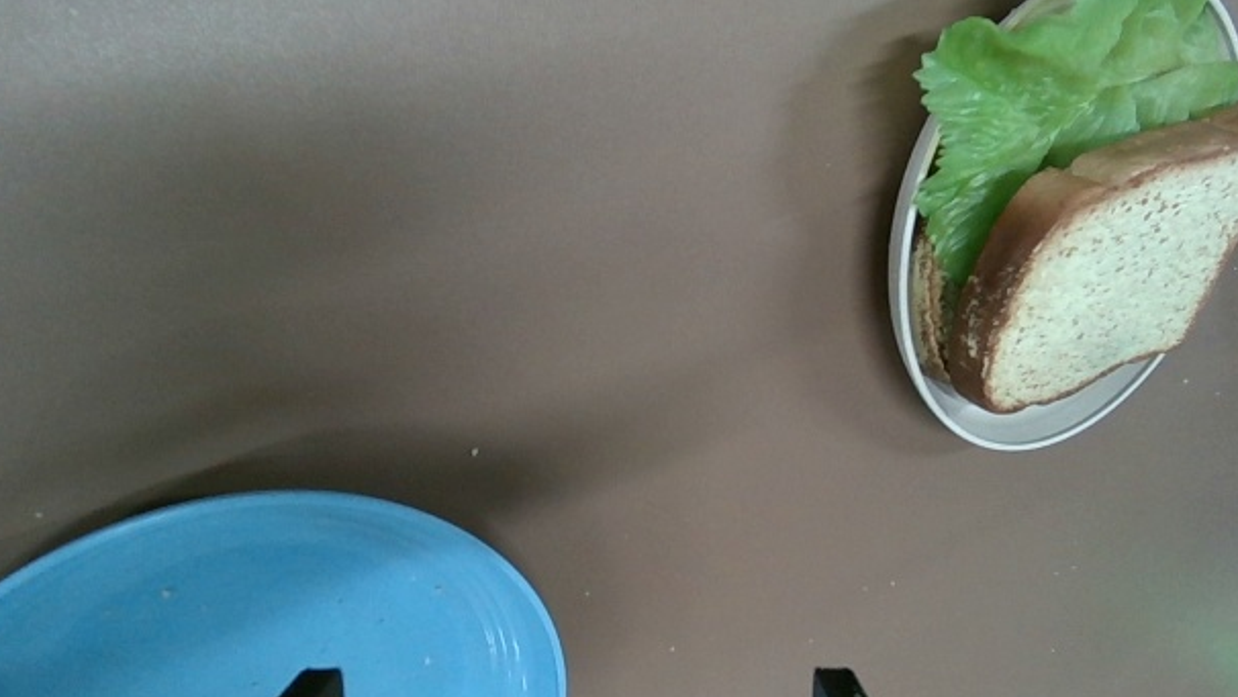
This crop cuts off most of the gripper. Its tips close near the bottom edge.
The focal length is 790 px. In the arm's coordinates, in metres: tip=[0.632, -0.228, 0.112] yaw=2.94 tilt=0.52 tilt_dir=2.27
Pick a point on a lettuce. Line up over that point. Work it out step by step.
Lettuce: pixel (1030, 95)
Spot straight below the gripper: (450, 441)
Offset right in the picture ~ 0.200 m
Offset up in the picture ~ 0.104 m
Picture right, in the arm's axes = (cos(yaw), sin(yaw)) = (cos(2.94), sin(2.94)) = (-0.980, 0.200)
Picture up, in the arm's axes = (-sin(yaw), cos(yaw)) = (-0.200, -0.980)
Move = offset right * picture right + offset up * picture up = 0.200 * (-0.980, 0.200) + 0.104 * (-0.200, -0.980) = (-0.217, -0.062) m
New position = tip + move = (0.632, -0.228) + (-0.217, -0.062) = (0.415, -0.290) m
Length of the move = sqrt((-0.217)**2 + (-0.062)**2) = 0.226 m
Lined up before moving (within 0.02 m)? 0.226 >= 0.02, so no
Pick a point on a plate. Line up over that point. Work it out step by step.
Plate: pixel (127, 653)
Spot straight below the gripper: (450, 441)
Offset right in the picture ~ -0.105 m
Offset up in the picture ~ -0.044 m
Picture right, in the arm's axes = (cos(yaw), sin(yaw)) = (cos(2.94), sin(2.94)) = (-0.980, 0.200)
Picture up, in the arm's axes = (-sin(yaw), cos(yaw)) = (-0.200, -0.980)
Move = offset right * picture right + offset up * picture up = -0.105 * (-0.980, 0.200) + (-0.044) * (-0.200, -0.980) = (0.112, 0.022) m
New position = tip + move = (0.632, -0.228) + (0.112, 0.022) = (0.744, -0.206) m
Length of the move = sqrt(0.112**2 + 0.022**2) = 0.114 m
Lined up before moving (within 0.02 m)? 0.114 >= 0.02, so no
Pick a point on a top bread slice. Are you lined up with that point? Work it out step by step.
Top bread slice: pixel (1100, 264)
Spot straight below the gripper: (450, 441)
Offset right in the picture ~ 0.228 m
Offset up in the picture ~ 0.047 m
Picture right, in the arm's axes = (cos(yaw), sin(yaw)) = (cos(2.94), sin(2.94)) = (-0.980, 0.200)
Picture up, in the arm's axes = (-sin(yaw), cos(yaw)) = (-0.200, -0.980)
Move = offset right * picture right + offset up * picture up = 0.228 * (-0.980, 0.200) + 0.047 * (-0.200, -0.980) = (-0.233, 0.000) m
New position = tip + move = (0.632, -0.228) + (-0.233, 0.000) = (0.399, -0.228) m
Length of the move = sqrt((-0.233)**2 + 0.000**2) = 0.233 m
Lined up (within 0.02 m)? 0.233 >= 0.02, so no
